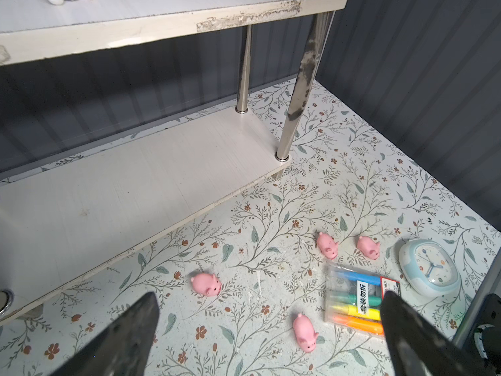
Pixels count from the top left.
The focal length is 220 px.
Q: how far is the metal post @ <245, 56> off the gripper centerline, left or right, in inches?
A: 1.6 in to the left, more or less.
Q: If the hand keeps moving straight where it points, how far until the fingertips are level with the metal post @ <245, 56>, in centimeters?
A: Around 42.8 cm forward.
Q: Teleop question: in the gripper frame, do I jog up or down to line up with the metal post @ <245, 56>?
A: Move up.
